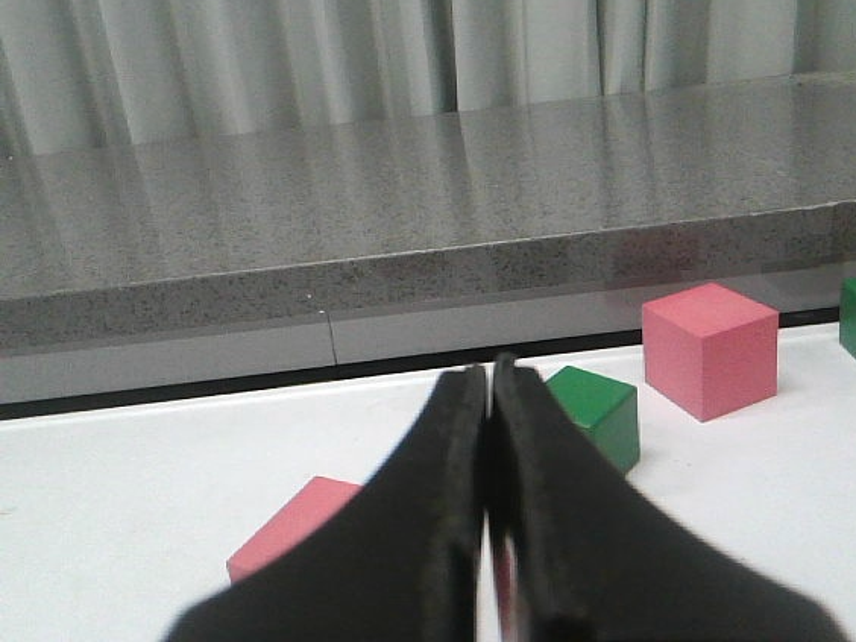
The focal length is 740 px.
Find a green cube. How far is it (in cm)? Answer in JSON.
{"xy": [595, 412], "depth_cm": 40.1}
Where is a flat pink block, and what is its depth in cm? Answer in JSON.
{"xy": [290, 525], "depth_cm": 32.6}
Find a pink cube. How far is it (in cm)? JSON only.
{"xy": [709, 351], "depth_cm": 45.2}
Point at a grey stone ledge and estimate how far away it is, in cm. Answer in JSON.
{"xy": [456, 217], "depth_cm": 60.3}
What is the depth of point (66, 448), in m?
0.52
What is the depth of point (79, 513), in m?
0.45
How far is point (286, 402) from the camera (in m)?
0.55
